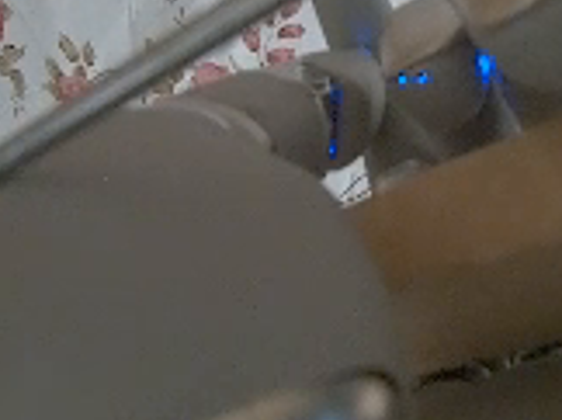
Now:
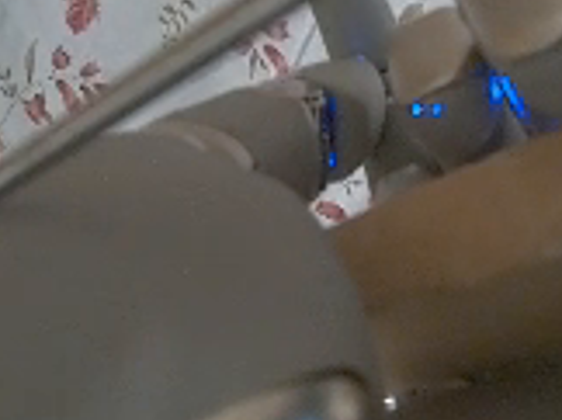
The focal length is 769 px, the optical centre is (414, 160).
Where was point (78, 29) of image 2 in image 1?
out of view
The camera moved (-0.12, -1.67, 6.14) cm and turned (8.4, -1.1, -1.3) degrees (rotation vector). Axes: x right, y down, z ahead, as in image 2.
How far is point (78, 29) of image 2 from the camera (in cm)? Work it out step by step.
Match in image 1: out of view, so can't triangulate
Depth ≈ 57.9 cm
